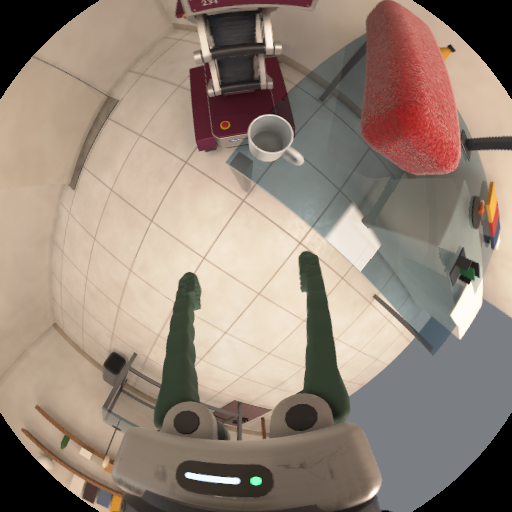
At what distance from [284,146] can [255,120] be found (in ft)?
0.256

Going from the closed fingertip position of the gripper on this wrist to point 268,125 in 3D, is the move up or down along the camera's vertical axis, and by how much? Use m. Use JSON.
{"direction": "up", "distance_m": 0.243}

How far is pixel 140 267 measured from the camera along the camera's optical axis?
1.158m

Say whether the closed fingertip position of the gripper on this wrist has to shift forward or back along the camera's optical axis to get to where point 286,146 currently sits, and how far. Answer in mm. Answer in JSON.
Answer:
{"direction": "forward", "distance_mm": 82}

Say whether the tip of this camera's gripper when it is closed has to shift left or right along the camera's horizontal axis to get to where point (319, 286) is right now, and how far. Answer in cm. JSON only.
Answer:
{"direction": "right", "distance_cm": 4.8}

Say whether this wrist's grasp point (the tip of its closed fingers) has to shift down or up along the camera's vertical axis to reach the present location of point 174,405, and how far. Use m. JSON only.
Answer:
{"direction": "down", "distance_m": 0.037}

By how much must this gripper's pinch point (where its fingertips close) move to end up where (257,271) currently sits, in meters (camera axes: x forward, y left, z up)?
(1.025, -0.017, -0.086)

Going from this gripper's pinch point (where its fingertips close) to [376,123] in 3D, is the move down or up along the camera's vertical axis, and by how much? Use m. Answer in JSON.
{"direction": "up", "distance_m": 0.247}

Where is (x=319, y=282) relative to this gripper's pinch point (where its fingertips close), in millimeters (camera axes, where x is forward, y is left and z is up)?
(-59, -49, -1)

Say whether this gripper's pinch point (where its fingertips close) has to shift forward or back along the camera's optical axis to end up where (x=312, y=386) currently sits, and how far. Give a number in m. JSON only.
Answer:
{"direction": "back", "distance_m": 0.126}

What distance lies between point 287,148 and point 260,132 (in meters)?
0.089

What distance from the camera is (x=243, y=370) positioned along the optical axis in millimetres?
1502

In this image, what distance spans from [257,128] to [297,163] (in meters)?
0.094

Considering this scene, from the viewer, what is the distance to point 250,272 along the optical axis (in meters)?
1.198

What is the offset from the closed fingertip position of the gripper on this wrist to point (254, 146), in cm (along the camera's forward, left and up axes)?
(6.3, -0.5, 17.9)

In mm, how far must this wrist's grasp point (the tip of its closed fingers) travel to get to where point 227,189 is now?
973

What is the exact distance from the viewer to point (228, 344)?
1386mm

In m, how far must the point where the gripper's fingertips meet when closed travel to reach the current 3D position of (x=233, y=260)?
1.006

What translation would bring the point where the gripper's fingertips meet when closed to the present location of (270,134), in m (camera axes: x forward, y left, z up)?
(0.112, -0.035, 0.243)

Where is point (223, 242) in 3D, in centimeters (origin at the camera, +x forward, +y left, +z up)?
(113.1, 20.6, 8.6)
